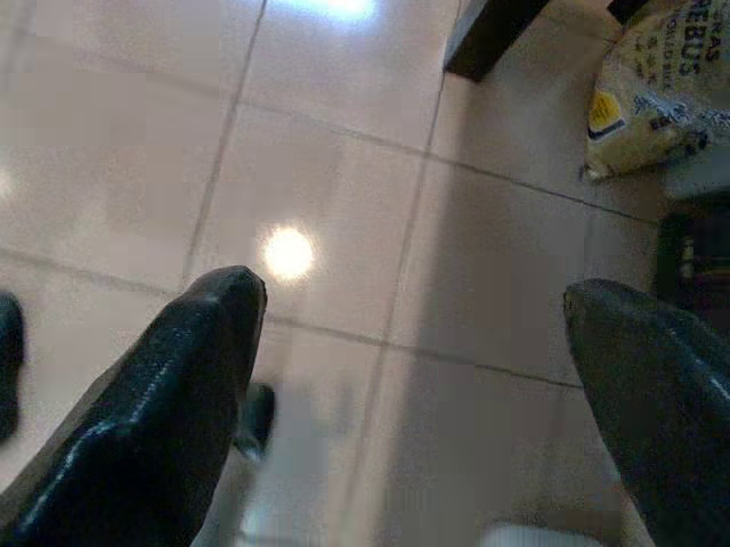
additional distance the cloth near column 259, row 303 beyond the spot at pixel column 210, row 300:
Cloth not visible.
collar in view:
No.
